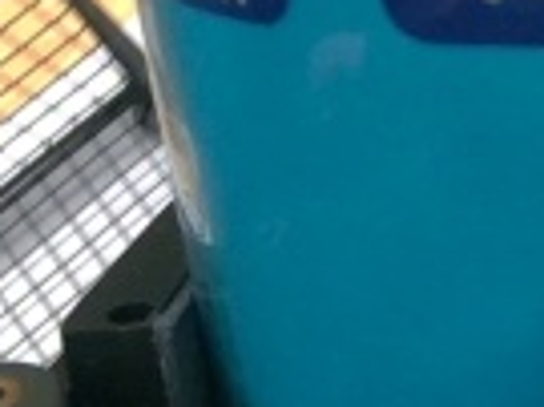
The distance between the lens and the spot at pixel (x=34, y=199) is 36.6 centimeters.
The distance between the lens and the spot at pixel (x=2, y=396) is 8.0 centimeters.
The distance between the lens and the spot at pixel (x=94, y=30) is 36.1 centimeters.
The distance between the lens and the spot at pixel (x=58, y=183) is 36.5 centimeters.
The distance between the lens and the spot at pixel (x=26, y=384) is 8.0 centimeters.
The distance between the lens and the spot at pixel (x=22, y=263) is 36.2 centimeters.
